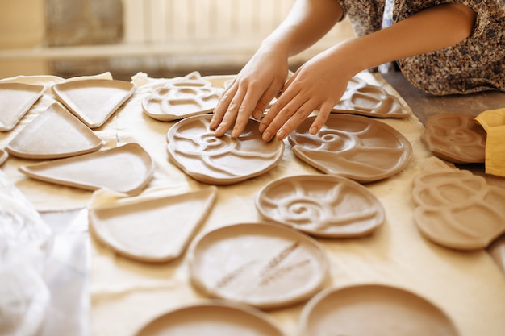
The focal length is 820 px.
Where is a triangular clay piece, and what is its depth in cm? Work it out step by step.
Position in the image: (98, 170)
Endpoints: (21, 172), (153, 168)
Size in pixels = √((153 − 21)² + (172 − 168)²) = 132 px
Real size ≈ 20.0 cm
Distance from the camera = focal length × real size / size in pixels = 820 × 20.0 / 132 = 124.2 cm
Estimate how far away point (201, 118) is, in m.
1.386
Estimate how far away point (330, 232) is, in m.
1.091
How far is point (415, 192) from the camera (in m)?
1.185
